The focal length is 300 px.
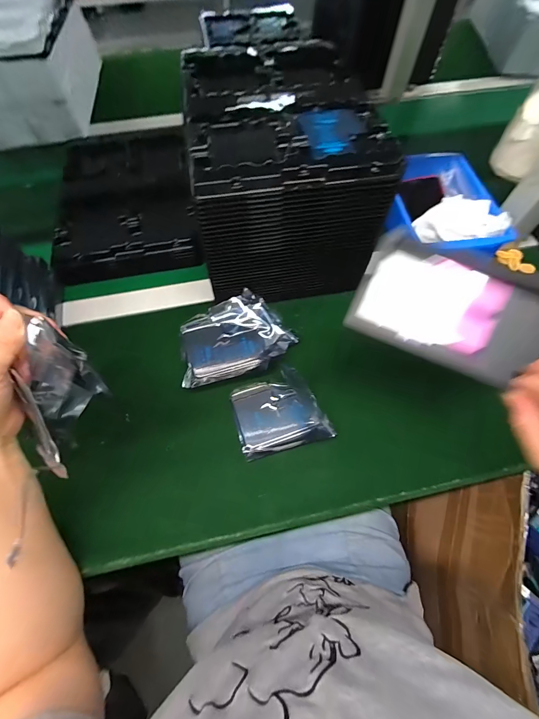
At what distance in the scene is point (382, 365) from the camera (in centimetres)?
41.2

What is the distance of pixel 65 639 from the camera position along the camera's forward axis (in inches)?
10.61

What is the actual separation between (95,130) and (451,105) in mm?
816

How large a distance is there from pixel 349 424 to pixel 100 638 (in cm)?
70.1

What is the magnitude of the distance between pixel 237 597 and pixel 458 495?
39.9cm

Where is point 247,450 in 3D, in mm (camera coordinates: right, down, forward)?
(-25, 104, 343)

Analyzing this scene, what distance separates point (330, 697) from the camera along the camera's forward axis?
20.0 centimetres

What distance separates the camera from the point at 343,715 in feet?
0.616

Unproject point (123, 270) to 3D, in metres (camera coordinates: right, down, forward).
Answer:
(-0.222, -0.135, 0.467)

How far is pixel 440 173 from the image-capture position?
0.508 metres

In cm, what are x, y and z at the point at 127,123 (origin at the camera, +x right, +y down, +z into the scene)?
(-32.1, -53.1, 69.6)

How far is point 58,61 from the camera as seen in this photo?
0.528 m

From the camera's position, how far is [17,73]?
502 mm

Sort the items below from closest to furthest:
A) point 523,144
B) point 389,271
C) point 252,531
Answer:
point 389,271, point 252,531, point 523,144

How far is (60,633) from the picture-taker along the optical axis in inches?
10.54

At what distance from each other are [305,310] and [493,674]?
509 millimetres

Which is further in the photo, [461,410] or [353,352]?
[353,352]

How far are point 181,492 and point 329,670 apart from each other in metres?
0.216

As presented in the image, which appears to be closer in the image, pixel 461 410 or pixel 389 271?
pixel 389 271

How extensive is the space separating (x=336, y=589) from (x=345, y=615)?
0.389ft

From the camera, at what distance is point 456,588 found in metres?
0.444

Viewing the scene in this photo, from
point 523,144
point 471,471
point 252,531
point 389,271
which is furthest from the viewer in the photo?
point 523,144

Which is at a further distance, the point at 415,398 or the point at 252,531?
the point at 415,398
